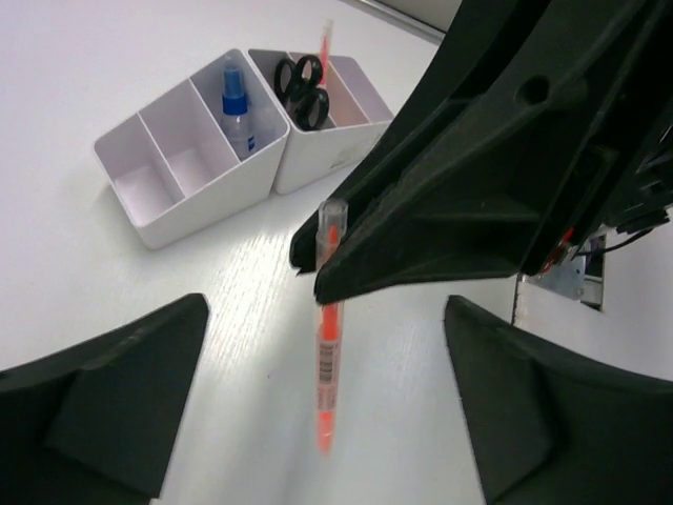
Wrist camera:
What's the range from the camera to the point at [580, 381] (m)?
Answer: 0.071
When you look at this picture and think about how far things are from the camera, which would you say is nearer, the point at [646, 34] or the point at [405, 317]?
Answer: point at [646, 34]
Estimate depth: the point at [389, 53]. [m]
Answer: 0.575
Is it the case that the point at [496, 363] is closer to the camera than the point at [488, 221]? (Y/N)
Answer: Y
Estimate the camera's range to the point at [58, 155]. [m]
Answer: 0.415
